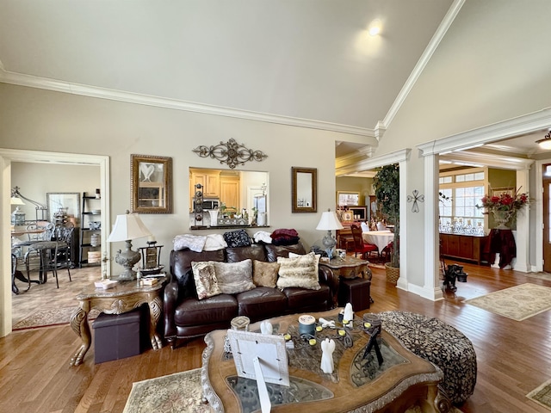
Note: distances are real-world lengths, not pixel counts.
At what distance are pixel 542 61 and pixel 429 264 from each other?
282cm

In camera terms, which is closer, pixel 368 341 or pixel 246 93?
pixel 368 341

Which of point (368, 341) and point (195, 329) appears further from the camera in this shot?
point (195, 329)

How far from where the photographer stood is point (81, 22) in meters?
2.52

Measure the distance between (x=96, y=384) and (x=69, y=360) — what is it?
23.6 inches

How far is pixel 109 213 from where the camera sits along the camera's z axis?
3.14 meters

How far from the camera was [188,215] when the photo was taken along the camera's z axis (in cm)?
348

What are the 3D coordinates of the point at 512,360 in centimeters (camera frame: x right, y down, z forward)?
(225, 146, 224)

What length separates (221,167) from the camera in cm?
369

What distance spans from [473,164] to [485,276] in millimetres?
2371

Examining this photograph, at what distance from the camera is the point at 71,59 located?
276 centimetres

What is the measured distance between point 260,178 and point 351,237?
3664 mm

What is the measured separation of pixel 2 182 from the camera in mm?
2711

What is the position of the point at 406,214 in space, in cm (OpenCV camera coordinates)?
(231, 14, 415)

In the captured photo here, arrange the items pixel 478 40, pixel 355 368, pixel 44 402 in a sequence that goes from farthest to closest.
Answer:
1. pixel 478 40
2. pixel 44 402
3. pixel 355 368

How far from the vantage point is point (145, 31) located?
106 inches

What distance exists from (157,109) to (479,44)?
173 inches

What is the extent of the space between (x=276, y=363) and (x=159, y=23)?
3455 mm

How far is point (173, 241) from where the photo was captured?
332 centimetres

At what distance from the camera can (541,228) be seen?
5.08 meters

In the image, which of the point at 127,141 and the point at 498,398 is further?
the point at 127,141

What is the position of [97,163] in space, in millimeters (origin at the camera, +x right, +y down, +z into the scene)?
(-2344, -573, 3105)

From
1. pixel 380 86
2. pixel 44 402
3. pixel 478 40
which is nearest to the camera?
pixel 44 402
